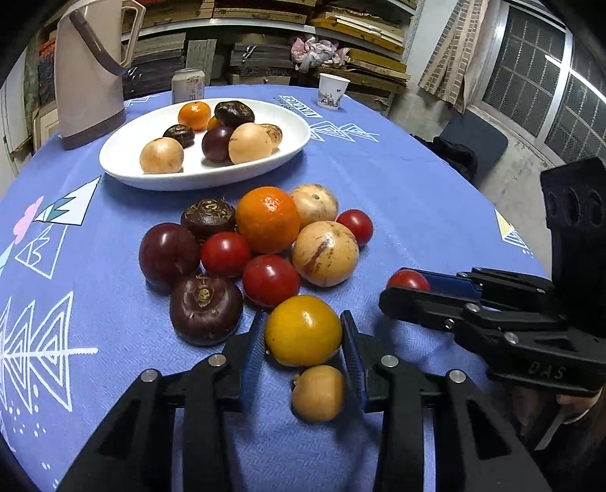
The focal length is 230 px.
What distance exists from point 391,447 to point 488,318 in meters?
0.068

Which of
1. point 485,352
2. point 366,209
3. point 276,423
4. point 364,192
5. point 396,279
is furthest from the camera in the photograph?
point 364,192

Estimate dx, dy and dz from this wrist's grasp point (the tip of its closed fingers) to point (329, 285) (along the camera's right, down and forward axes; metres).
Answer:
(0.016, -0.018, 0.015)

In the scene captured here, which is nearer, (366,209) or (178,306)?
(178,306)

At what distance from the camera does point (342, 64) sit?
104.8 centimetres

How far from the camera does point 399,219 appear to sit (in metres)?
0.225

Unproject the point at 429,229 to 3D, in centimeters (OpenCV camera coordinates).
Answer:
(13.6, -3.1, 22.6)

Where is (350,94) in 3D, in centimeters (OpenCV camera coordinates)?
(30.6, -106.7, 122.2)

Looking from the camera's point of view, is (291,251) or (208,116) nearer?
(291,251)

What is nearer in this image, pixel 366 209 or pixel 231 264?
pixel 231 264

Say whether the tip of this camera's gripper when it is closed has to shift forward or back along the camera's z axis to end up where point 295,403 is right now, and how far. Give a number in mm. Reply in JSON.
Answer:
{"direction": "back", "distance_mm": 35}

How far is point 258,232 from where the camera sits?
0.136m

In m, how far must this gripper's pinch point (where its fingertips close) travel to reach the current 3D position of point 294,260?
0.037

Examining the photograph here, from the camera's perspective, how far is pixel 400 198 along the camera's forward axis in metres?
0.252

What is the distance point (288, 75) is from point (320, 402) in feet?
5.051

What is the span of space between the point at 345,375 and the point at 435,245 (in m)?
0.165

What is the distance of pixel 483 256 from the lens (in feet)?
0.724

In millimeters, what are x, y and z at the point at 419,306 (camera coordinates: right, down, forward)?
(56, 23, 101)

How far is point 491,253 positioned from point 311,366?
274 millimetres

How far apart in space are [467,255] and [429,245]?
0.058 meters

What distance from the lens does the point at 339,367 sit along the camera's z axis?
0.121 metres

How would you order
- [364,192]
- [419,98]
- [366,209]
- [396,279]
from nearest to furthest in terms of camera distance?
1. [396,279]
2. [366,209]
3. [364,192]
4. [419,98]

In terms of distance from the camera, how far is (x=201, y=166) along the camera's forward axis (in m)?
0.206

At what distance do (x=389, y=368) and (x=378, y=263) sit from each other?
0.381 ft

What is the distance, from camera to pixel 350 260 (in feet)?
0.459

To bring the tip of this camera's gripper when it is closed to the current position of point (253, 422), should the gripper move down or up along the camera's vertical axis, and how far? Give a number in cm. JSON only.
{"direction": "down", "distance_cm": 4.8}

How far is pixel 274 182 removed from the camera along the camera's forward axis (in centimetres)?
22.3
